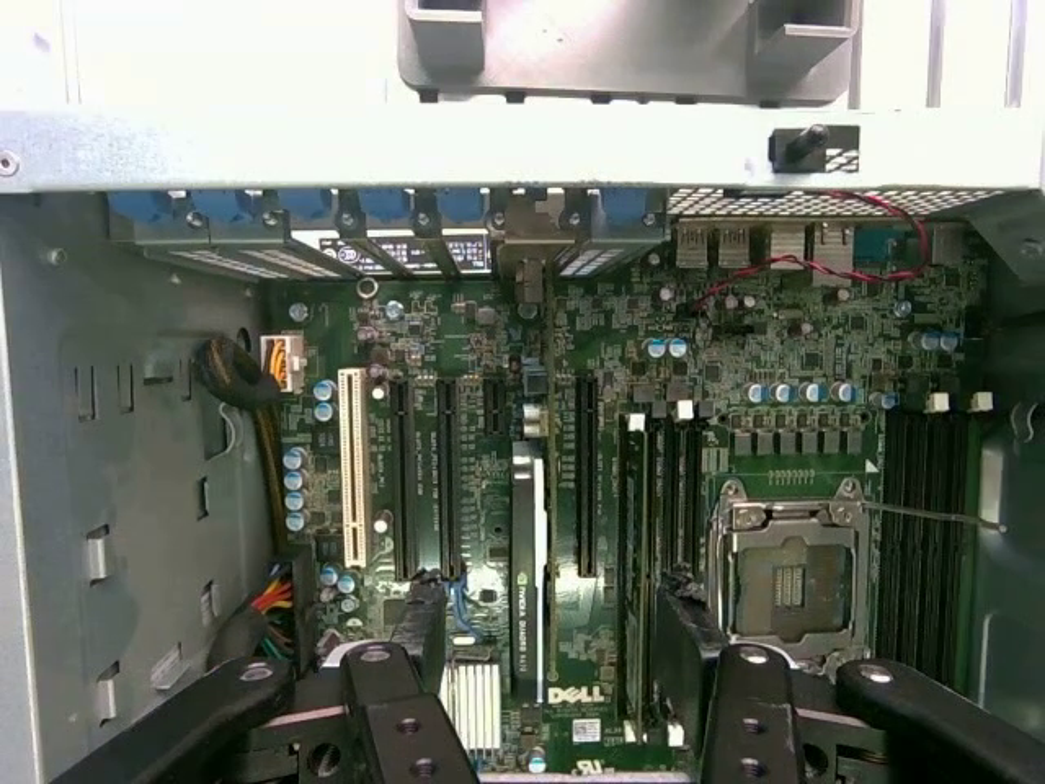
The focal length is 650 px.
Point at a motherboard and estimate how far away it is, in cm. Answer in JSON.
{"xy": [534, 432], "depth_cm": 23.3}
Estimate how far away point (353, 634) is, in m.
0.294
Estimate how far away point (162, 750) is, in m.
0.077
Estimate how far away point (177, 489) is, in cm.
21.0
